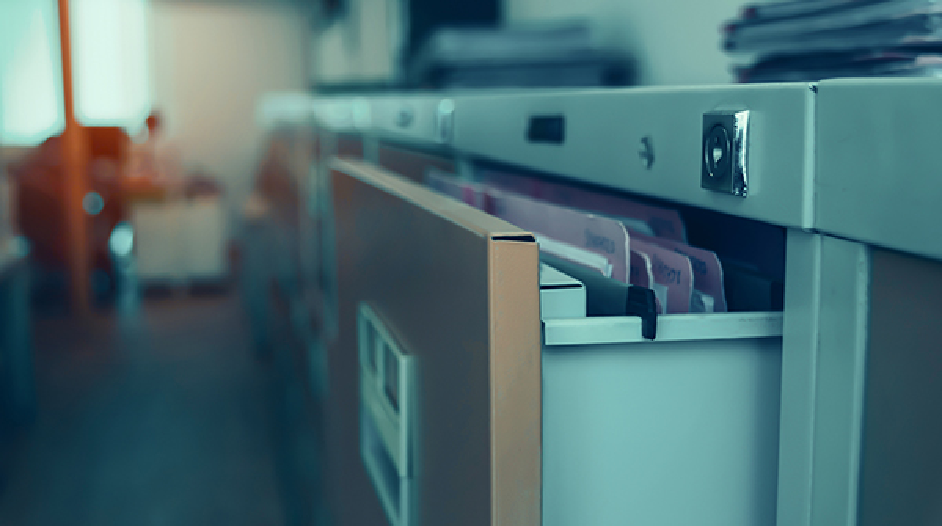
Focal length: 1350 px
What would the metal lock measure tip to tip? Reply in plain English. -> 3.7 cm end to end.
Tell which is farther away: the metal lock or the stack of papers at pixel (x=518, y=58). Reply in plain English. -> Looks like the stack of papers.
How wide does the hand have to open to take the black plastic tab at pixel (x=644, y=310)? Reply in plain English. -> Probably around 1.4 cm.
